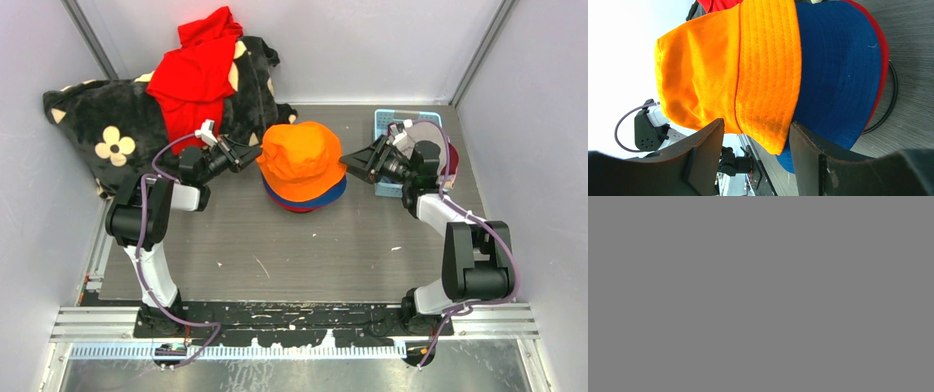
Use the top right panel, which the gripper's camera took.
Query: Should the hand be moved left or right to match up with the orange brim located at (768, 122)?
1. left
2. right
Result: 2. right
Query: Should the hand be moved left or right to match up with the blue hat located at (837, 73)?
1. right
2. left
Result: 1. right
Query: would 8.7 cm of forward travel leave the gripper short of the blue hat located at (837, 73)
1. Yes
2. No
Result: 2. No
